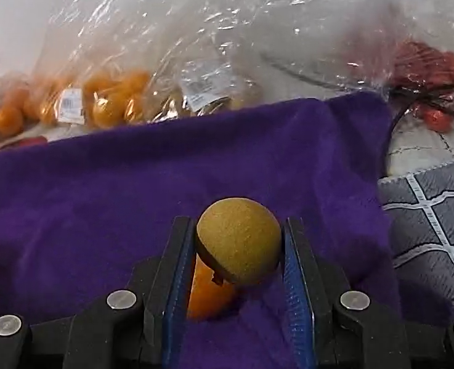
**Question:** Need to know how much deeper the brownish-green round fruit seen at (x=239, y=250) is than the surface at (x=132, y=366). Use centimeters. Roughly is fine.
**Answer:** approx. 4 cm

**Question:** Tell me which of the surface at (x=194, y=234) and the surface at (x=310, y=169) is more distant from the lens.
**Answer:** the surface at (x=310, y=169)

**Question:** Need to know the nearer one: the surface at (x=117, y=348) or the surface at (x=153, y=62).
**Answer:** the surface at (x=117, y=348)

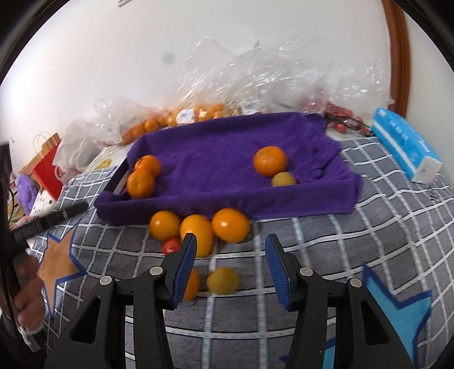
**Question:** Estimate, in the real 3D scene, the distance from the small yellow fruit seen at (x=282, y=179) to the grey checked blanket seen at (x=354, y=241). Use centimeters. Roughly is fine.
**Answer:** approx. 10 cm

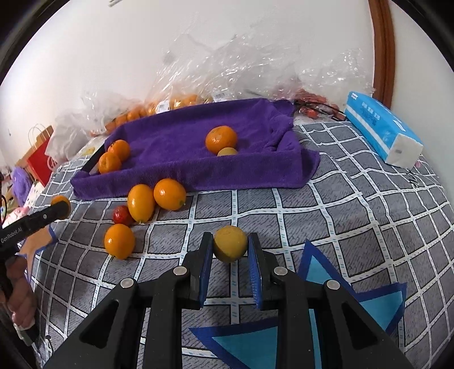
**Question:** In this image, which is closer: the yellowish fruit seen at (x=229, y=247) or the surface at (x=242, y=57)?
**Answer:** the yellowish fruit seen at (x=229, y=247)

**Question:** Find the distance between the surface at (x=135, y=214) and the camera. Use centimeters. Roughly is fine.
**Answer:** approx. 16 cm

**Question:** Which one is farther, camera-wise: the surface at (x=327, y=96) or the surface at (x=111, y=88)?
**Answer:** the surface at (x=111, y=88)

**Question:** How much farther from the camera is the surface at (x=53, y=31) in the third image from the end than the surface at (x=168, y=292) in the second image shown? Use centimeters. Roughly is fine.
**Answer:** 31 cm

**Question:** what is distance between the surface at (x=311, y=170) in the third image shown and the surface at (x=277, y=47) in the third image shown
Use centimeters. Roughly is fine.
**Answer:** approx. 24 cm

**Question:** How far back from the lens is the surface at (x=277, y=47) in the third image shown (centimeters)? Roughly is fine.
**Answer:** approx. 23 cm

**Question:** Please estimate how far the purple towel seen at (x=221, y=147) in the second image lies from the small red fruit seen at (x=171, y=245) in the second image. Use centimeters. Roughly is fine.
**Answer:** approx. 19 cm

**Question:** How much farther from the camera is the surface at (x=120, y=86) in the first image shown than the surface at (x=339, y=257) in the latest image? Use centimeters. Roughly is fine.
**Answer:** 26 cm

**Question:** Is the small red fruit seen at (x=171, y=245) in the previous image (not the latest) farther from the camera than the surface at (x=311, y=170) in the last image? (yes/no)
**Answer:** no

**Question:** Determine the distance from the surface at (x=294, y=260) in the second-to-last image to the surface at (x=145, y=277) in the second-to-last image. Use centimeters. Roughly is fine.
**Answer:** approx. 8 cm

